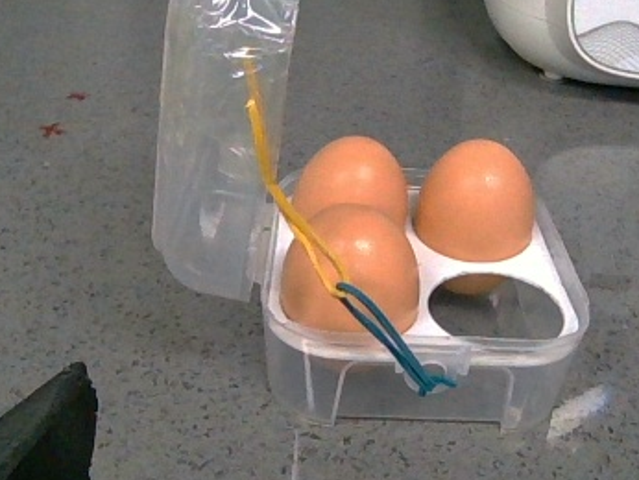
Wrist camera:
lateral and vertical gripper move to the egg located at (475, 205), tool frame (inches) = right 1.6; down 1.8
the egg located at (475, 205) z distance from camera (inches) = 9.7
